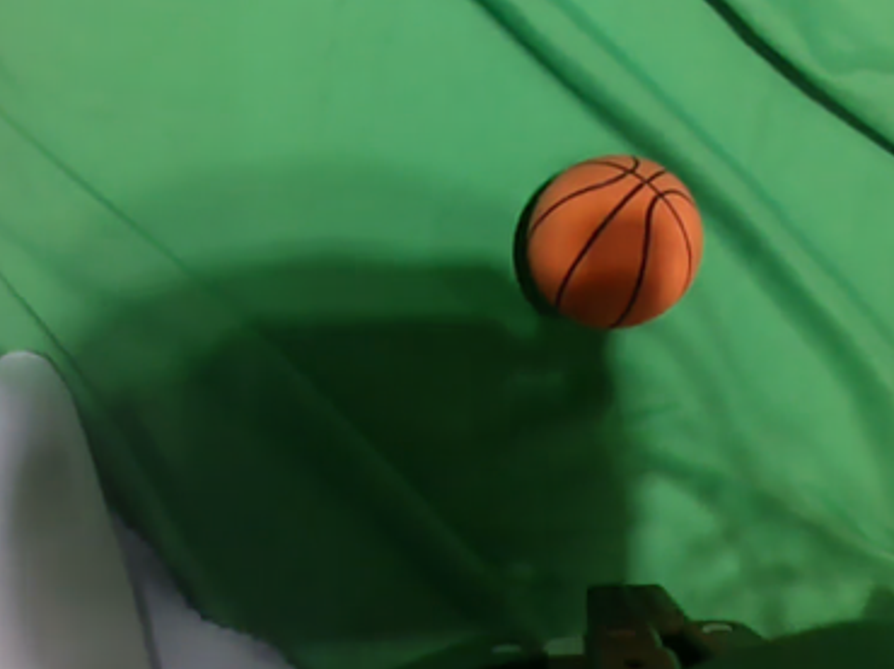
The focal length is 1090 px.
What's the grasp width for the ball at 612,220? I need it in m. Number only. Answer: 0.061
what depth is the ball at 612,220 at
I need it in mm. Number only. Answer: 354
